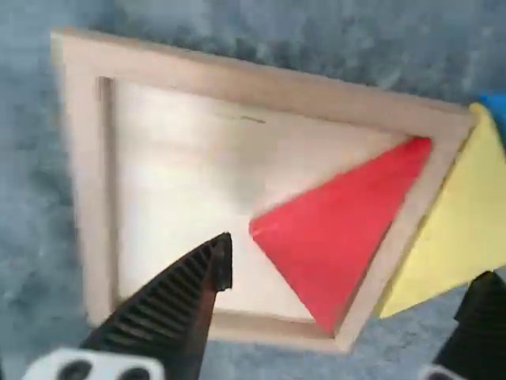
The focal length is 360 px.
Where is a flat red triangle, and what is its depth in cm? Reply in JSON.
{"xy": [332, 237], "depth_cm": 13.5}
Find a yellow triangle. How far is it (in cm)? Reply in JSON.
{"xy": [451, 229], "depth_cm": 13.4}
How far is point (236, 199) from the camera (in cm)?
13.3
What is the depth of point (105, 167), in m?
0.123
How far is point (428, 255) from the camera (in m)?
0.141
